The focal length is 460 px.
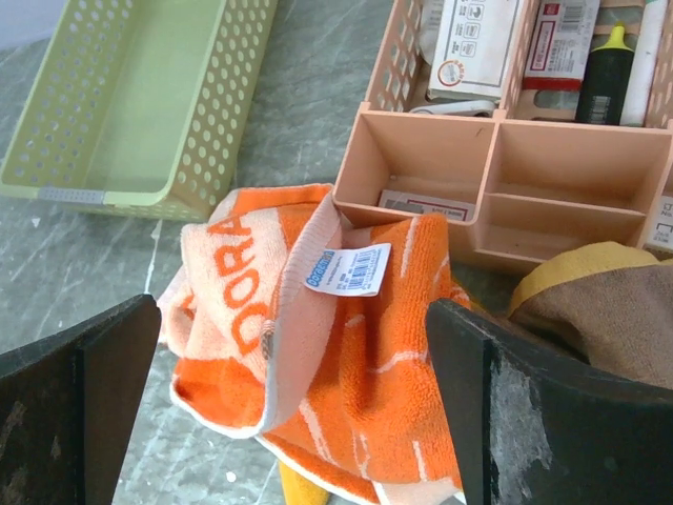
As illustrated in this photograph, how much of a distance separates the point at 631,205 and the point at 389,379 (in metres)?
0.195

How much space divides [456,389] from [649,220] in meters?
0.181

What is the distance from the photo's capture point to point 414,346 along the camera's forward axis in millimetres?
193

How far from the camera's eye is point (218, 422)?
0.754ft

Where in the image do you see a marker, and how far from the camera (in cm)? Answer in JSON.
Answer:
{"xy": [607, 74], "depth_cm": 31.4}

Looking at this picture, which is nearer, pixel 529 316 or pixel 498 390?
pixel 498 390

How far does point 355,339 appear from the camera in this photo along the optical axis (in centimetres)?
22.5

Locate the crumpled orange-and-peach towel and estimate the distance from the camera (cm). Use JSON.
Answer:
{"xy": [318, 347], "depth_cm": 22.0}

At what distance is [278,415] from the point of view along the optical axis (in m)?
0.197

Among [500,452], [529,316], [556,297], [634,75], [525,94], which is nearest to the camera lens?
[500,452]

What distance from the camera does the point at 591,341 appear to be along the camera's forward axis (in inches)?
9.21

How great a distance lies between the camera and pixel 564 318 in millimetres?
244

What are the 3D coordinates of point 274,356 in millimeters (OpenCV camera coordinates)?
(-25, 42, 183)

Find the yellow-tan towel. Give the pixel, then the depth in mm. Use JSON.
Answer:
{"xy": [633, 316], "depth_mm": 224}

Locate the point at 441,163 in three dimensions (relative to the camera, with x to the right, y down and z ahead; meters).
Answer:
(0.071, -0.061, 0.318)

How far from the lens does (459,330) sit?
119 mm

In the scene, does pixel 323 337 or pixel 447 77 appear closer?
pixel 323 337

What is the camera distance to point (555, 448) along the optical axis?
0.073 meters

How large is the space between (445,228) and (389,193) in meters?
0.115

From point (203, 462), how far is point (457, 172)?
0.942 ft
